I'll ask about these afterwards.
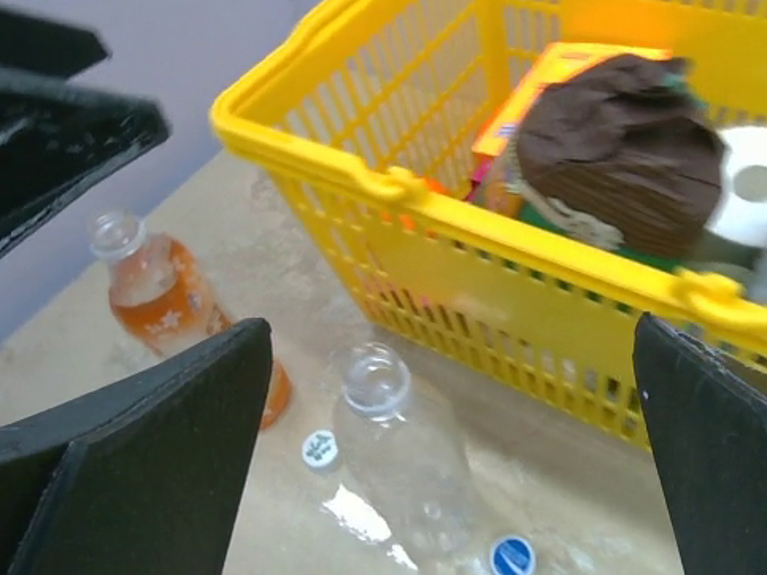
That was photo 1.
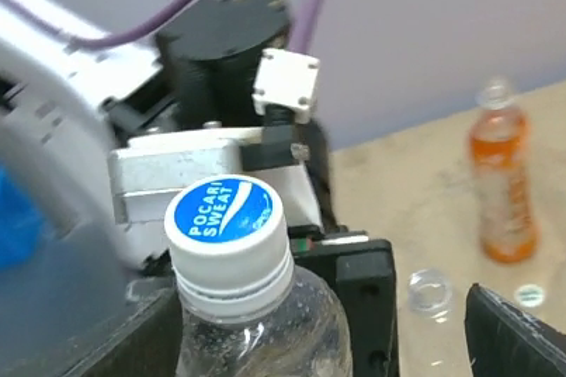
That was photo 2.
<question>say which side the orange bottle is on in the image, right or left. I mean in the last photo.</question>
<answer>Right.</answer>
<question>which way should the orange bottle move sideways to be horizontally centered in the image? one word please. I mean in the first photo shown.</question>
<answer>Right.</answer>
